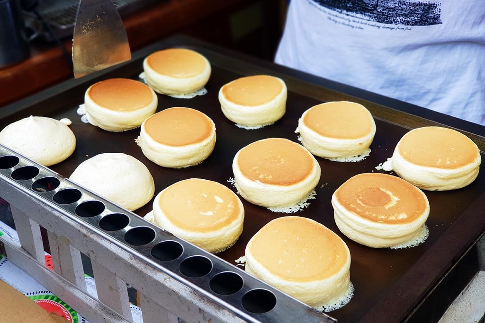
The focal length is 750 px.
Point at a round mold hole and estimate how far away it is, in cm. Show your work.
Location: (258, 301)
Edges: (241, 301), (275, 300)
Size in the image = √((275 − 241)² + (301 − 300)²) = 34 px
True size ≈ 3.1 cm
Distance = focal length × true size / size in the image = 750 × 3.1 / 34 = 68.4 cm
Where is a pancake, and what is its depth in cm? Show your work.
Location: (300, 260)
Edges: (253, 237), (349, 284)
Size in the image = √((349 − 253)² + (284 − 237)²) = 107 px
True size ≈ 10.8 cm
Distance = focal length × true size / size in the image = 750 × 10.8 / 107 = 75.7 cm
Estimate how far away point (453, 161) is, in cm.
90.5
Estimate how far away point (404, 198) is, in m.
0.848
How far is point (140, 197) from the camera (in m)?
0.906
